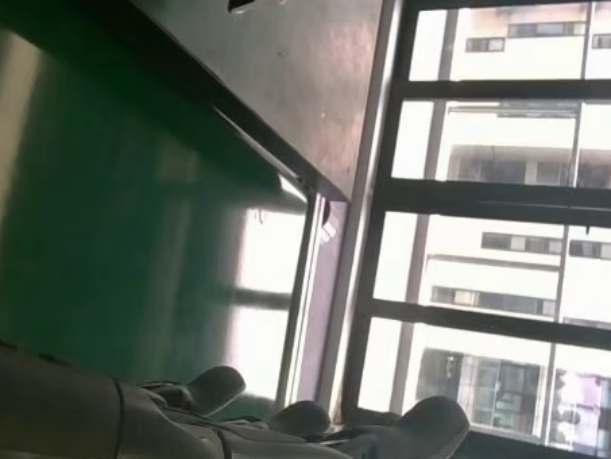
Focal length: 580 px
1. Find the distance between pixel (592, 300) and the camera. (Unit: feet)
8.5 feet
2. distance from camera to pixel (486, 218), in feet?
9.4 feet
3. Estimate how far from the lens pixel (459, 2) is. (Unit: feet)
10.5 feet
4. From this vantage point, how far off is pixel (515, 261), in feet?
9.0 feet
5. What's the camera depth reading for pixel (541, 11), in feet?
10.1 feet
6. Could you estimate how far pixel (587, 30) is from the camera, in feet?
9.8 feet
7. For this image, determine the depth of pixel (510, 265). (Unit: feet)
9.0 feet
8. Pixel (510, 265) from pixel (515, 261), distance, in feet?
0.1 feet
